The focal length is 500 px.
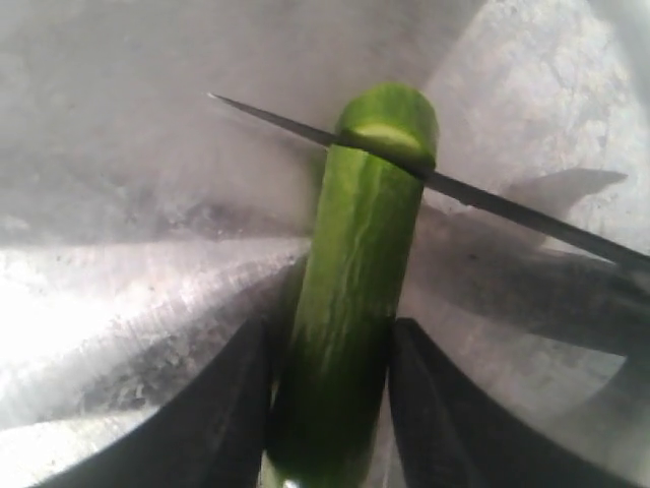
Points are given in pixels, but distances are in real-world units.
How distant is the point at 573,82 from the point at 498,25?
0.028 metres

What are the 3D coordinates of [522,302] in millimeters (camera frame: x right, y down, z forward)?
(57, 23, 143)

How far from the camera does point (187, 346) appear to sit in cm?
12.6

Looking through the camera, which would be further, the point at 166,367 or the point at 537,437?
the point at 166,367

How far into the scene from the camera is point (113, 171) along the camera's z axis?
0.389ft

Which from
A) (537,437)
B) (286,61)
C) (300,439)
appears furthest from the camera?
(286,61)

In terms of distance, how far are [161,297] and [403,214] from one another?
0.061 meters

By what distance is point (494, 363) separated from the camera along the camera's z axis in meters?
0.139

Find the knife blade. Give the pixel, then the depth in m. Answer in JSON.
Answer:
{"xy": [498, 203], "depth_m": 0.142}

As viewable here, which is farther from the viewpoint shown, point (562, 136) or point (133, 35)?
point (562, 136)

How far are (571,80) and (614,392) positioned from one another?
9.1cm

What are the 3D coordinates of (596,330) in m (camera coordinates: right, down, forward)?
(0.079, 0.032, 0.146)

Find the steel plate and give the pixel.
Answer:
(123,295)

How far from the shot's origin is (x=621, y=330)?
0.481 feet

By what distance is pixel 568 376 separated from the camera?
5.67 inches

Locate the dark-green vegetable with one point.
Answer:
[355, 276]

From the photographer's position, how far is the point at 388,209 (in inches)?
4.35

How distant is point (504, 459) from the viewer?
0.065 meters

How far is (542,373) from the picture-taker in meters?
0.143
